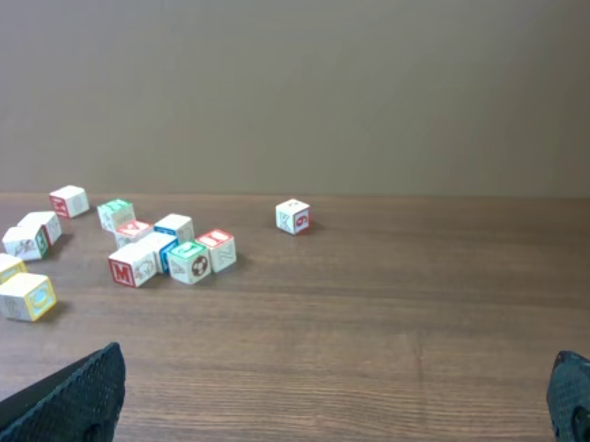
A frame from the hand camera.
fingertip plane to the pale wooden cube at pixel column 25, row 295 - 23.6 centimetres
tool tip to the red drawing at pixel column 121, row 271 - 39.4 centimetres
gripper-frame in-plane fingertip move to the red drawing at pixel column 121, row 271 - left by 21.2 centimetres; down by 16.0 centimetres
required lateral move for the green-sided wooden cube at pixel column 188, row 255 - left
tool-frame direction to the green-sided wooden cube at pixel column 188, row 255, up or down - down
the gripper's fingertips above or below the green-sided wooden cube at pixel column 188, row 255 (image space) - below
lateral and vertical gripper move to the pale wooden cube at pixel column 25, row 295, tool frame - left by 26.9 centimetres; down by 15.1 centimetres
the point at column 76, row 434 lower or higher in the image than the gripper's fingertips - lower
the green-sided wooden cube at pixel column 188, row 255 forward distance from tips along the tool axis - 30.0 centimetres
